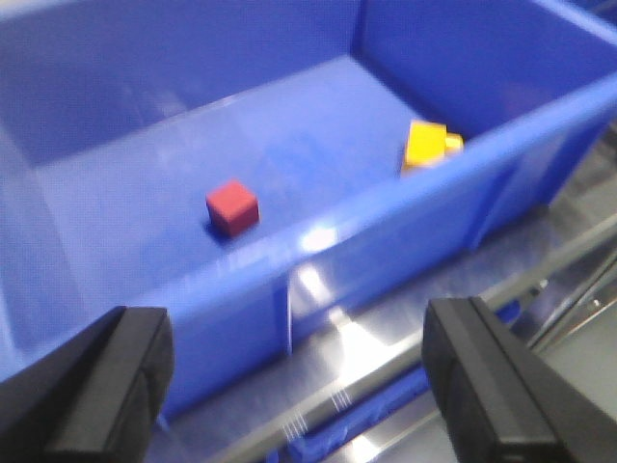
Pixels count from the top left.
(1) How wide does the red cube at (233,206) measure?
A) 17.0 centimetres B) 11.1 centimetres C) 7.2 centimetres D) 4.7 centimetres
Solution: D)
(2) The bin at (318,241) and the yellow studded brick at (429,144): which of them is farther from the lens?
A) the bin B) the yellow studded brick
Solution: B)
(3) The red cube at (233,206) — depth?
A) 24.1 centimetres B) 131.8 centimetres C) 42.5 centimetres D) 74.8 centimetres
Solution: C)
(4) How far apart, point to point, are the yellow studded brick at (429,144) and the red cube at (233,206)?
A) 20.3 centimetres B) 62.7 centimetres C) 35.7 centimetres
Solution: A)
